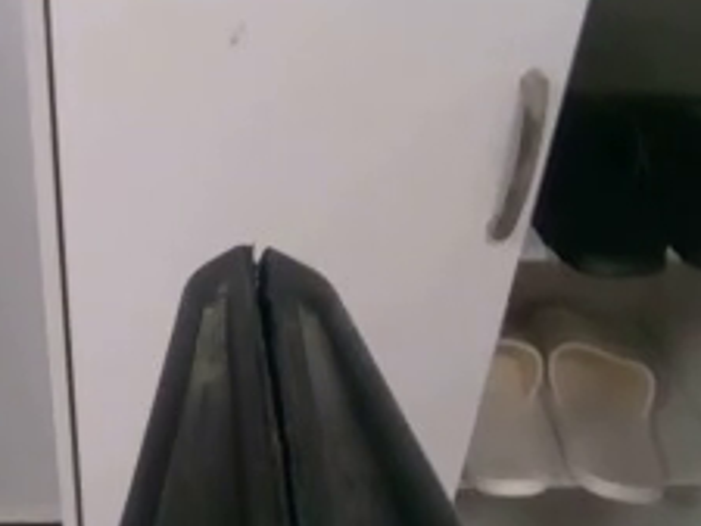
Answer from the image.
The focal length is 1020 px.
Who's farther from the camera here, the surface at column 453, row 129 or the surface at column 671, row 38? surface at column 671, row 38
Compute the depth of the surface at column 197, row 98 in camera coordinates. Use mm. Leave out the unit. 521
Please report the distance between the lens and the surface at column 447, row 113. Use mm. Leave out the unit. 554
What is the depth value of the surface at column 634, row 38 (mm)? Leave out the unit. 897
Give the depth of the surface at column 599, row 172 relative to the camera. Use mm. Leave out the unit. 769
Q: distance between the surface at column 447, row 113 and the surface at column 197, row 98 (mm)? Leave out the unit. 128
